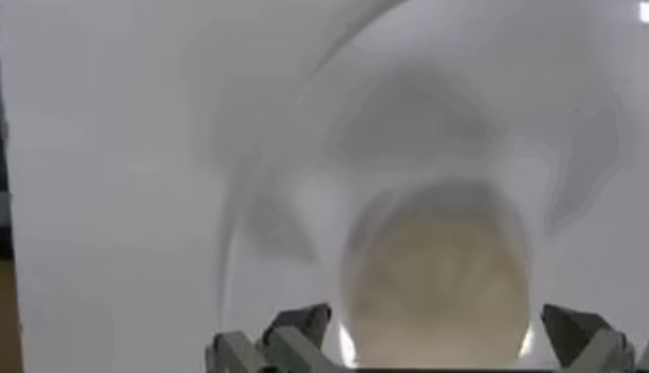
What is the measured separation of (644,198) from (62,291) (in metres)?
0.271

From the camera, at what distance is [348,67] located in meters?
0.251

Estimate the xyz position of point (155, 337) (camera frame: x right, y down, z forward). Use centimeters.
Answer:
(-7.5, 6.8, 27.1)

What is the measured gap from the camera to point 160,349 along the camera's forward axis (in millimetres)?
271

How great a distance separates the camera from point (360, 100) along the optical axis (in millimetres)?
255

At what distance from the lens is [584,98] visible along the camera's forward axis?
0.249 metres

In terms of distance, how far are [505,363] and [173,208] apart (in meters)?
0.168

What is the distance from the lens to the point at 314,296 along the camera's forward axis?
259mm

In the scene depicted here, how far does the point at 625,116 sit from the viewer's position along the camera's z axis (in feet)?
0.814

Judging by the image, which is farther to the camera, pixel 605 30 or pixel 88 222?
pixel 88 222

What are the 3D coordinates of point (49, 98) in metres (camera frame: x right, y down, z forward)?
(-0.124, -0.040, 0.282)

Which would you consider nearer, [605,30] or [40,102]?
[605,30]

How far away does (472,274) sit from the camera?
0.252 meters

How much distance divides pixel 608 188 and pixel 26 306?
27.3 cm

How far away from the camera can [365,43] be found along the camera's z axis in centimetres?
24.9

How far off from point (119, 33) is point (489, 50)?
6.70 inches

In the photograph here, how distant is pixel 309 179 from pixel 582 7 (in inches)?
5.74

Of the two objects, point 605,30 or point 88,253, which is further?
point 88,253

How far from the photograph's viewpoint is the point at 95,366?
0.900ft

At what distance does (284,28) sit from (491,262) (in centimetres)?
14.4

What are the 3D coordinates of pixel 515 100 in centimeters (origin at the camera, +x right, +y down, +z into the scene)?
(8.8, -3.9, 25.2)
